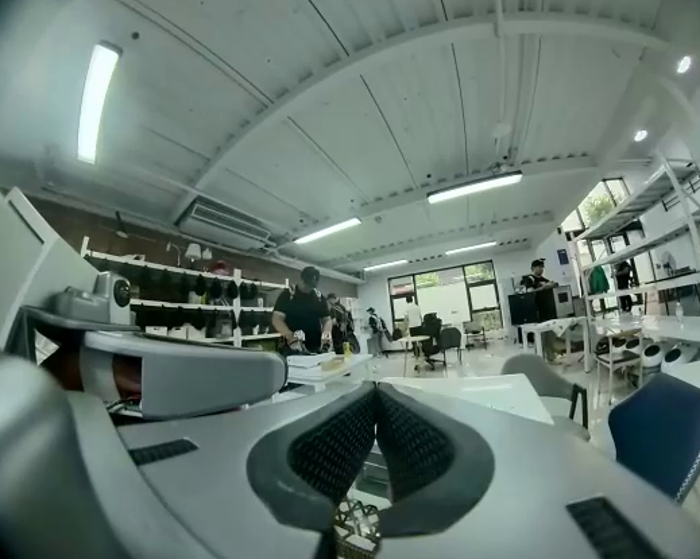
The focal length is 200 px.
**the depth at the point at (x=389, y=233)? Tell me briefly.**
Depth: 14.0 feet.

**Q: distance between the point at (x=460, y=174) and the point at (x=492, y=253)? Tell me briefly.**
About 9.4 feet apart.

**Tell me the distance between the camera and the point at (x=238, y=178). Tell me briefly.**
Somewhere near 7.6 feet.

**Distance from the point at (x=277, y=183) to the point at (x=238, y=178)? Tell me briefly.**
Best guess: 1.7 feet.

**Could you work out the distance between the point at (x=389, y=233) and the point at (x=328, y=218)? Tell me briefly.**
About 4.8 feet apart.

